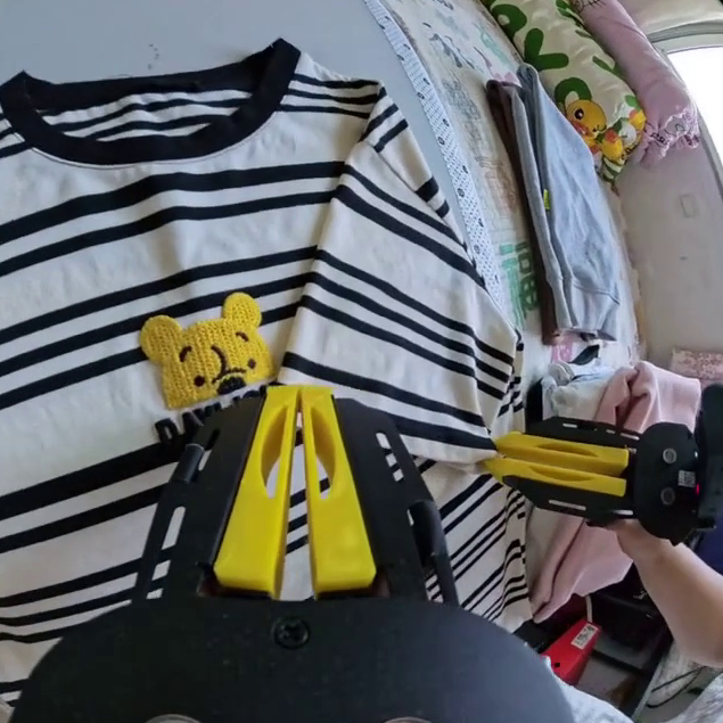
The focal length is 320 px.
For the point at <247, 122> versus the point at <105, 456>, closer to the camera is the point at <105, 456>.
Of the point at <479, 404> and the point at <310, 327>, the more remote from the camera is the point at <479, 404>.
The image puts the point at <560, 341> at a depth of 0.521 meters.
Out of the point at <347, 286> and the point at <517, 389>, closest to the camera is the point at <347, 286>.
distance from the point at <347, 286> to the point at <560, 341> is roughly 0.449 meters
